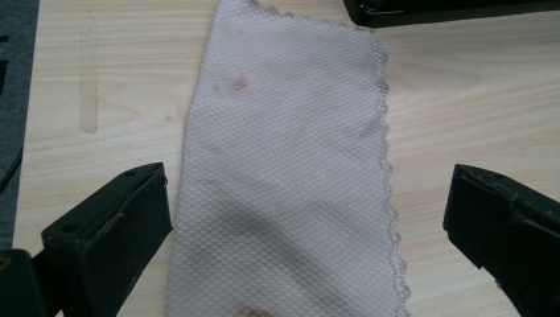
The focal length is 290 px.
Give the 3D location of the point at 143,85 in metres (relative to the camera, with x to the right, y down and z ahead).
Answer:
(-0.083, -0.045, 0.175)

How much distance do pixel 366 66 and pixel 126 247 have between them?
0.186 meters

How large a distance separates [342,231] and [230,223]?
6.2cm

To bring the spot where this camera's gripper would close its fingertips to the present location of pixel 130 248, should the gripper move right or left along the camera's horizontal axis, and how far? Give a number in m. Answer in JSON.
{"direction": "left", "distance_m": 0.048}

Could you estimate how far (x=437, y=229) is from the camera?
0.167 m

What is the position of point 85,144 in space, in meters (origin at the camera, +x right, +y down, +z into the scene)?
(-0.108, -0.008, 0.158)

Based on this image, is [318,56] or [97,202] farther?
[318,56]

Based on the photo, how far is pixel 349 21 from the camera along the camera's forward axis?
0.214 meters

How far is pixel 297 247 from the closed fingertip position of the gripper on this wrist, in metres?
0.056

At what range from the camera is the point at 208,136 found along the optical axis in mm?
167

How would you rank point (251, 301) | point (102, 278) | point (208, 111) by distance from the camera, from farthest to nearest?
point (208, 111)
point (251, 301)
point (102, 278)

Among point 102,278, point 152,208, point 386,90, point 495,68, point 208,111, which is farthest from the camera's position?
point 495,68

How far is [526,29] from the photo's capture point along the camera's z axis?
0.774ft

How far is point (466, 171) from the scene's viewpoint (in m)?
0.083

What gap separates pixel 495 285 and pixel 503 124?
0.109m

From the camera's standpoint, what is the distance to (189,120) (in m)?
0.169

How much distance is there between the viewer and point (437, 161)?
0.599ft

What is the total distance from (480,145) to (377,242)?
0.336 feet

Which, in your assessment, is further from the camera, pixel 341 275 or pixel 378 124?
pixel 378 124

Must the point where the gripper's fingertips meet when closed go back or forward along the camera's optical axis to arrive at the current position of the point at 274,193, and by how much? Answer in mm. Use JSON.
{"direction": "forward", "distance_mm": 48}

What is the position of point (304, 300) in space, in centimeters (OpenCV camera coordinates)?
(1.3, 7.2, 14.4)

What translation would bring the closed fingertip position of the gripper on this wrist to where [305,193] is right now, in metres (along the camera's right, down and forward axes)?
(0.006, 0.013, 0.051)

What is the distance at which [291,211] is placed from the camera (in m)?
0.159

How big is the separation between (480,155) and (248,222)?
0.158 metres

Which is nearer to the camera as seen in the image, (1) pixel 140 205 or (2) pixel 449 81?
(1) pixel 140 205

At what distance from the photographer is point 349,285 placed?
5.88 inches

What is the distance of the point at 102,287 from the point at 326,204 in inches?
4.74
